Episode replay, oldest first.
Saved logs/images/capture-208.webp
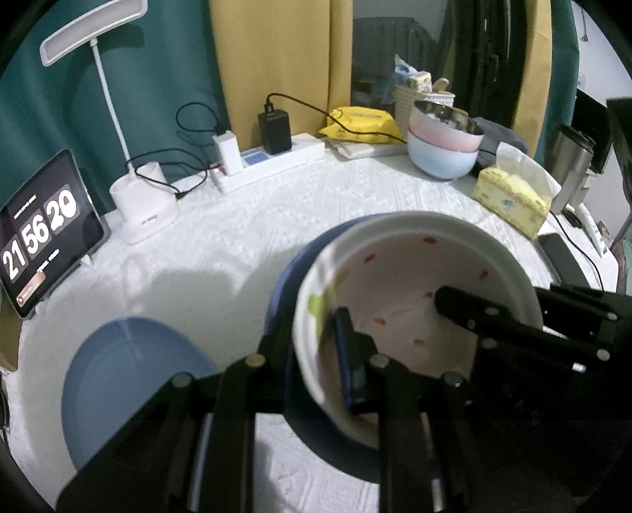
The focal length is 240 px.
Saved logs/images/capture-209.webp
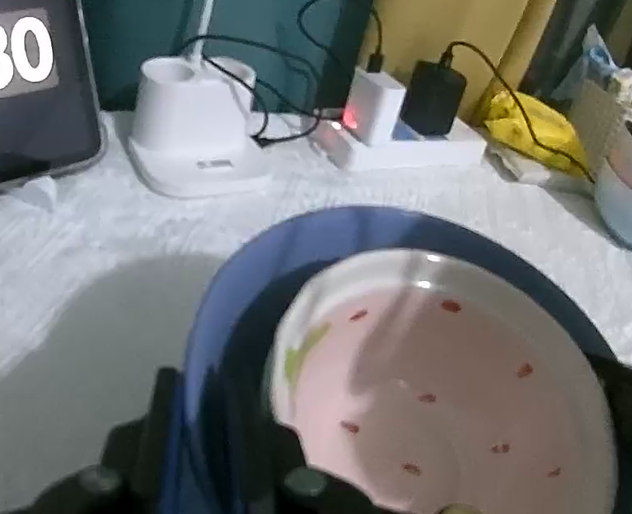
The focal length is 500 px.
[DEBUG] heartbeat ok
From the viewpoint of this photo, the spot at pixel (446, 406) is 18.3 cm away.
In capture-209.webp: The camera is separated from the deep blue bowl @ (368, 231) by 18.4 cm.
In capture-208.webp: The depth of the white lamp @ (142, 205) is 28.8 cm.
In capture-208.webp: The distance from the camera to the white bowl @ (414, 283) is 13.9 cm.
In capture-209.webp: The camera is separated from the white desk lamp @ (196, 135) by 35.7 cm.
